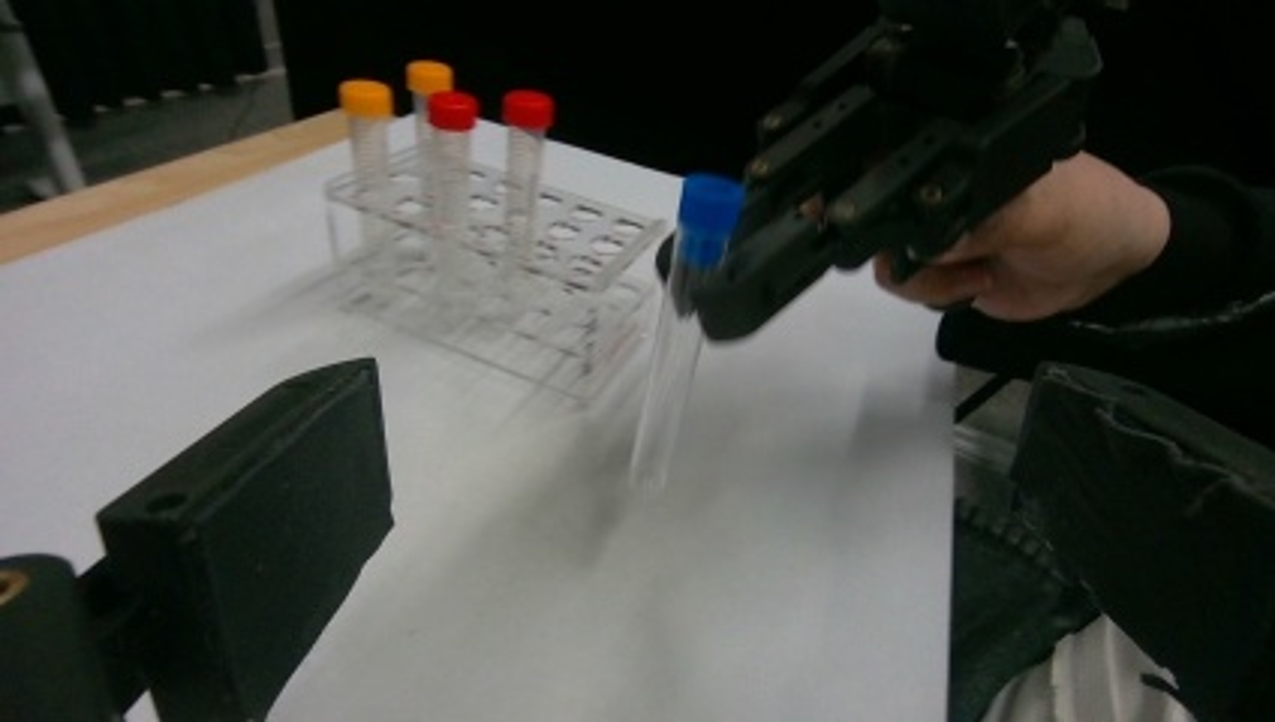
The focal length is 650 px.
- If the blue cap located at x=711, y=206 stays put, does the red cap located at x=527, y=106 need a nudge closer to the camera or farther from the camera to meet it?
[A] closer
[B] farther
- A
- is a 30 mm opening between the fingers too small for the blue cap located at x=711, y=206?
[A] No
[B] Yes
- A
